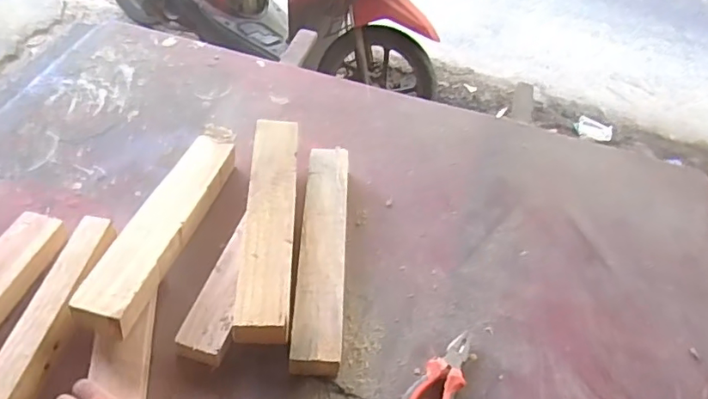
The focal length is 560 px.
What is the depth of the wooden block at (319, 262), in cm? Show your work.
Opposite edges: (330, 149), (313, 376)
Real size ≈ 32.6 cm
Apparent size = √((330 − 313)² + (376 − 149)²) = 228 px
Depth = focal length × real size ÷ apparent size = 560 × 32.6 ÷ 228 = 80.1 cm
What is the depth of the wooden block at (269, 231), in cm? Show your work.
Opposite edges: (274, 120), (261, 344)
Real size ≈ 31.2 cm
Apparent size = √((274 − 261)² + (344 − 120)²) = 224 px
Depth = focal length × real size ÷ apparent size = 560 × 31.2 ÷ 224 = 78.0 cm
